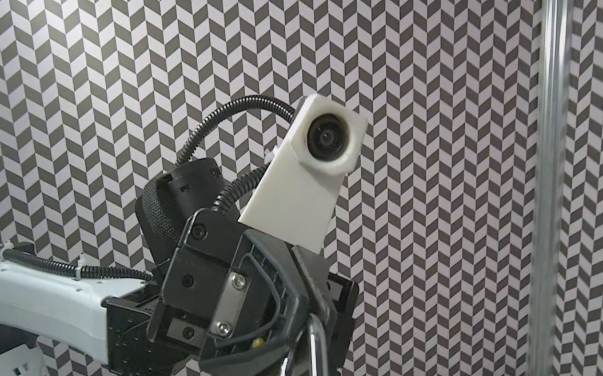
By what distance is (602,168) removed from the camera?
692 millimetres

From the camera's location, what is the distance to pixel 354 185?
2.313 ft

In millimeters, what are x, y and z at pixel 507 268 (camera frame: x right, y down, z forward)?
(405, 155, 781)

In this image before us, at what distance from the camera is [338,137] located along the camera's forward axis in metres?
0.200

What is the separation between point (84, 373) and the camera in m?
0.622

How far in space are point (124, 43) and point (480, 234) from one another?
0.703 metres

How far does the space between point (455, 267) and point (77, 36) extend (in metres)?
0.753

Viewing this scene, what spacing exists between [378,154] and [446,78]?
0.171 m

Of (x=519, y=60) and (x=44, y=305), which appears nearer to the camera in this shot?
(x=44, y=305)

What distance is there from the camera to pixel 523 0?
74.9 cm

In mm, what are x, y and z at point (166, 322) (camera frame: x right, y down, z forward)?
(-68, 65, 182)

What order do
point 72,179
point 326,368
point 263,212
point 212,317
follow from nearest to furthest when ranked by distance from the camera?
point 326,368, point 212,317, point 263,212, point 72,179

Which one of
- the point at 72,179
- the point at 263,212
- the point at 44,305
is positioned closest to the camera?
the point at 263,212

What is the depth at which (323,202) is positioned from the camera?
0.214 m

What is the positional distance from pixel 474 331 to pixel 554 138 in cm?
37.3

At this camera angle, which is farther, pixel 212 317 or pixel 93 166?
pixel 93 166

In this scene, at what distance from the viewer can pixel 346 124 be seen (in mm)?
196

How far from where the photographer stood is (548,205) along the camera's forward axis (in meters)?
0.771

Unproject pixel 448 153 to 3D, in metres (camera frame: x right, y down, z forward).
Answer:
(0.266, -0.052, 0.739)

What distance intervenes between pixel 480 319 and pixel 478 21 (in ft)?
1.706

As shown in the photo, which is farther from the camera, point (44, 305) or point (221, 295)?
point (44, 305)

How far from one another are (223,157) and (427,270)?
431 mm

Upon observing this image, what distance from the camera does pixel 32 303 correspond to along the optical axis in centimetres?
31.0
